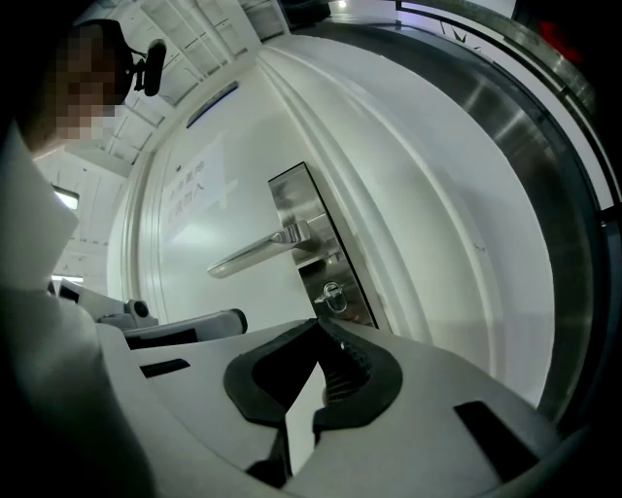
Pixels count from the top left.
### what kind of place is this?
it's indoors, by a doorway in a room with a white ceiling.

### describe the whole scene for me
a grey gripper with black parts fills the bottom of a round, warped view. past it is a white door with a metal handle and lock plate, and a sheet with faint writing on it. a person with a pixelated face wearing something dark on their head is at the upper left, under a white ceiling.

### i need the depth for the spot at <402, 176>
12.9 centimetres

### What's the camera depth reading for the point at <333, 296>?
16.8 centimetres

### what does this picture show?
a fisheye view from a gripper facing a white door with a silver lever handle, with a person's blurred-out face at the upper left.

